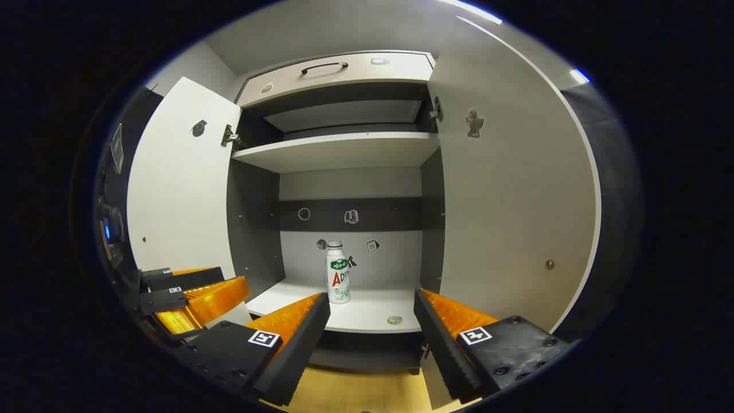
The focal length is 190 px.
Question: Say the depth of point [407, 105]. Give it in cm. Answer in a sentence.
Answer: The distance from the camera to point [407, 105] is 43.6 cm.

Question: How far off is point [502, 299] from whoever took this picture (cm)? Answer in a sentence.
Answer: The camera sees point [502, 299] at a depth of 13.4 cm.

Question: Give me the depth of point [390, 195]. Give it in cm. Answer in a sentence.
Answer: Along the camera's viewing axis, point [390, 195] is 57.2 cm out.

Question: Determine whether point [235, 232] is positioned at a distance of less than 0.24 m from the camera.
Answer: No.

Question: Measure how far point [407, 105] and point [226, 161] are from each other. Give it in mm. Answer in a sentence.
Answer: The distance from point [407, 105] to point [226, 161] is 507 mm.

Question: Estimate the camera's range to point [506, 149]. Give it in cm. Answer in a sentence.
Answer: From where the picture was taken, point [506, 149] is about 13.2 cm away.

